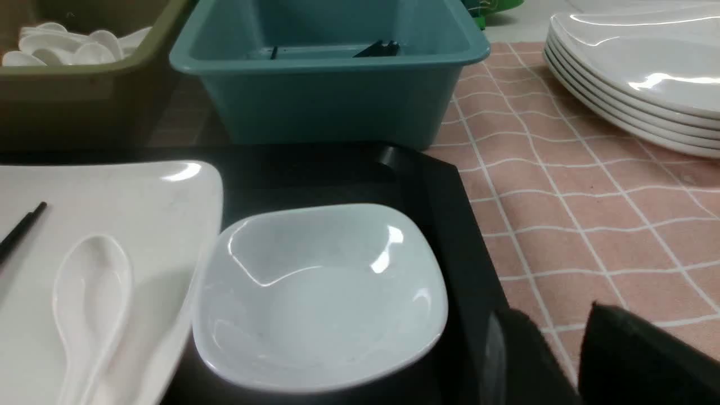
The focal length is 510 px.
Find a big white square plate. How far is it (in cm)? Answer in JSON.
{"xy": [129, 190], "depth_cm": 36.1}
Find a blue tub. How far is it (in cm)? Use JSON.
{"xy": [325, 106], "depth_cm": 38.4}
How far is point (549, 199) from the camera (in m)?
0.382
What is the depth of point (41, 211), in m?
0.353
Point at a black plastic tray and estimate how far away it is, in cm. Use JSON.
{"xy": [450, 225], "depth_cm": 31.9}
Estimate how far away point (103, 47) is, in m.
0.523
